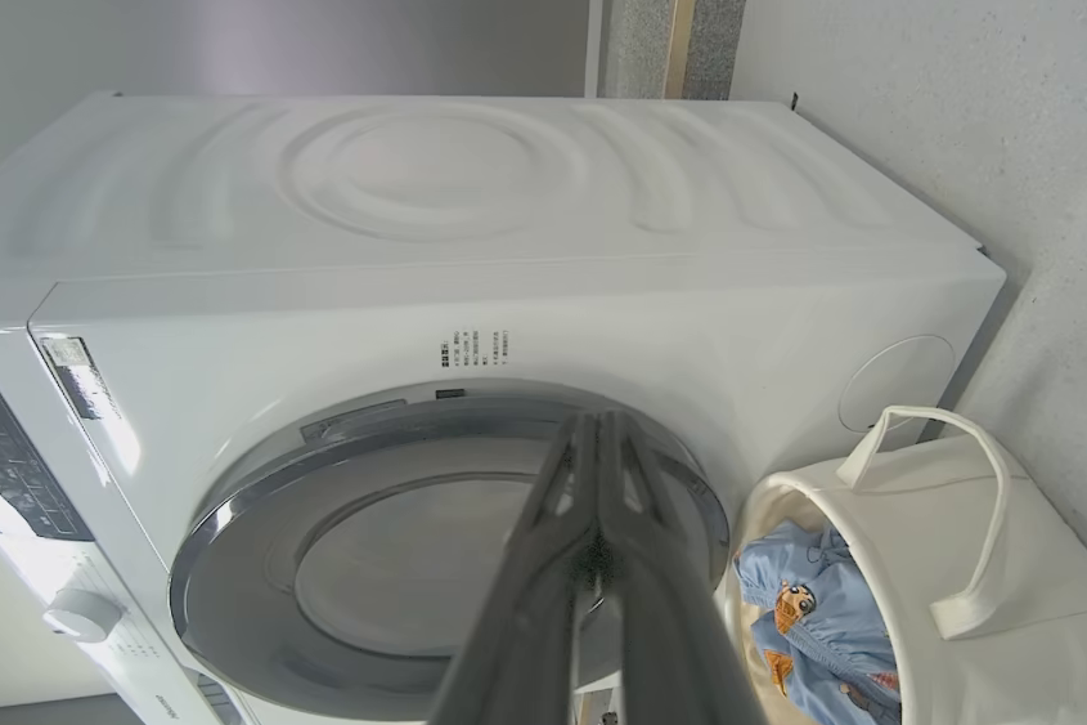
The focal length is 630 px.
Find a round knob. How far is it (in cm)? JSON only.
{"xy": [81, 612], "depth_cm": 52.7}
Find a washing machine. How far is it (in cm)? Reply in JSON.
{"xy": [236, 344], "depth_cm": 40.2}
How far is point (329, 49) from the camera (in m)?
1.118
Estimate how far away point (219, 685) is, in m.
0.642
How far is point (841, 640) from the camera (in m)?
0.469
